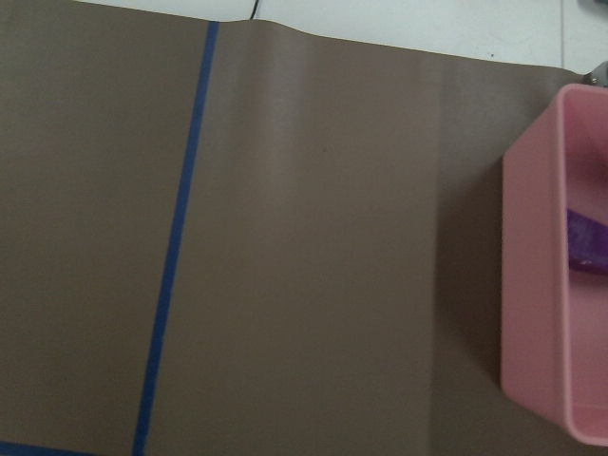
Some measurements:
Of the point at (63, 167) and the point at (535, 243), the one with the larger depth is the point at (63, 167).
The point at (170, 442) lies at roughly 34.3 centimeters from the camera.
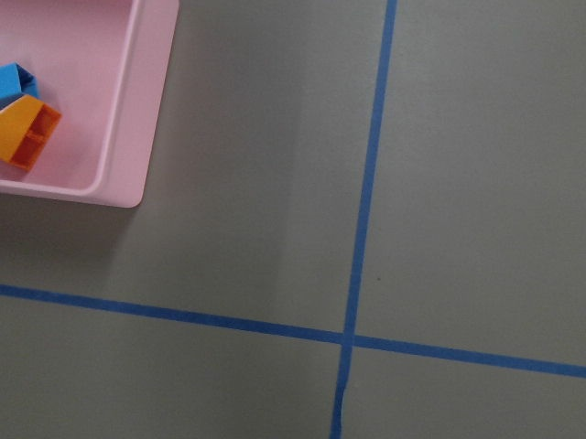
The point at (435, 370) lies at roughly 37.1 centimeters from the camera.
